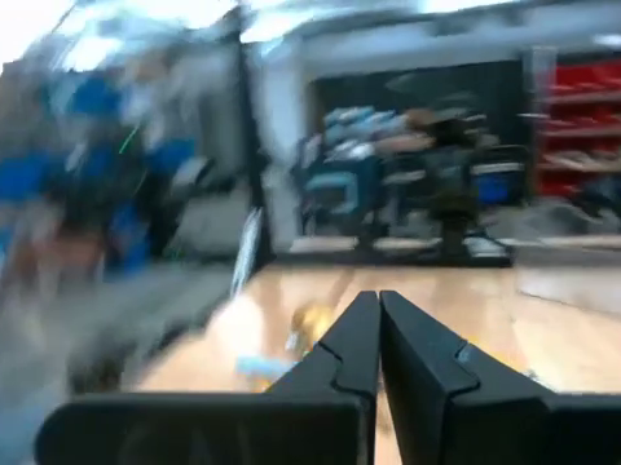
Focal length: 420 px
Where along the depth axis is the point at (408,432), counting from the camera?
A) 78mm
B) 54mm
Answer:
A)
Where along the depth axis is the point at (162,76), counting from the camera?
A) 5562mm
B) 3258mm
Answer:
B)
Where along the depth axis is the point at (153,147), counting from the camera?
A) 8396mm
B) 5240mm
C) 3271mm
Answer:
C)
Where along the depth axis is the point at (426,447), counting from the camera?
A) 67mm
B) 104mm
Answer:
A)
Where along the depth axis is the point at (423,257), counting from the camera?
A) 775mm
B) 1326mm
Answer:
A)
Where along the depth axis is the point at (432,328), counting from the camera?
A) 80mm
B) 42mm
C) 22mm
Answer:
A)
